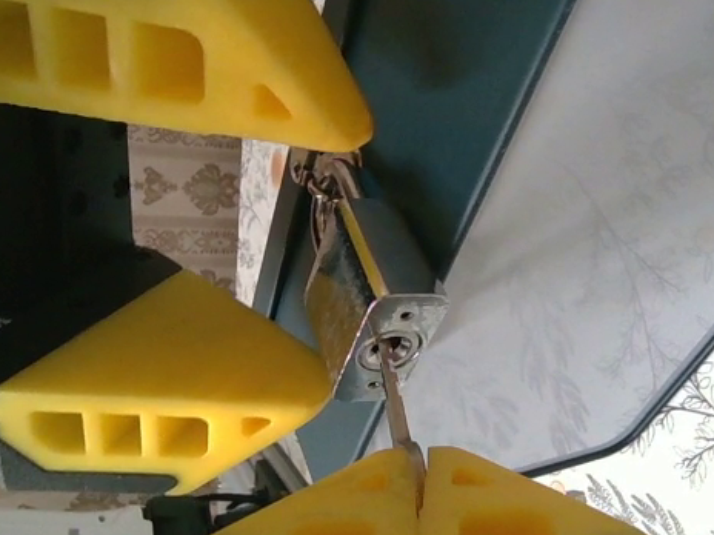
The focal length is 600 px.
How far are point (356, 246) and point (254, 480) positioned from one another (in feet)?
2.015

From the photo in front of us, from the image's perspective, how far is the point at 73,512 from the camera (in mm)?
448

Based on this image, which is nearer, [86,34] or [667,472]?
[86,34]

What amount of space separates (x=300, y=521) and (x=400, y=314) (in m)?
0.041

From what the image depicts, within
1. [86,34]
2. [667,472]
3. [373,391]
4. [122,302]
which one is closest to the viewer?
[86,34]

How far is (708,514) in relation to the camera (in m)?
0.189

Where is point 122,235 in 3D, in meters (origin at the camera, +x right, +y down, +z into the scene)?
(-0.063, -0.009, 0.166)

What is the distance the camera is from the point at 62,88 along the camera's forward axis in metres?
0.089

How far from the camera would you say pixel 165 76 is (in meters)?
0.091

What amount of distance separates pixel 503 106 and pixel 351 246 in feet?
0.119

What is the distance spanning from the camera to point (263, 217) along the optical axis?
65.5 centimetres

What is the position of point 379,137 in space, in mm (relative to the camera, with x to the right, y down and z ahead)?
(5, -28, 127)

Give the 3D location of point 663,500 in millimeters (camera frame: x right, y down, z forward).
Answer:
(109, 83, 205)

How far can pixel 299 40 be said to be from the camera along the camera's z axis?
0.094 m

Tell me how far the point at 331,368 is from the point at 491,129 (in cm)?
5.6

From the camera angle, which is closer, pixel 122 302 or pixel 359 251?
pixel 359 251

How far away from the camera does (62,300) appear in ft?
0.468

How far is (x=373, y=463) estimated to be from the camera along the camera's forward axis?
0.279ft

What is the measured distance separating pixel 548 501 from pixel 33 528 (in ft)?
1.462

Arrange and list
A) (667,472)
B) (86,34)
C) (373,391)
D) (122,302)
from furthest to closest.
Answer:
(667,472), (122,302), (373,391), (86,34)

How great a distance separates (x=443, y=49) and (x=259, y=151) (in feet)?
1.901

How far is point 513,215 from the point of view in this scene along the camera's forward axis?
105mm
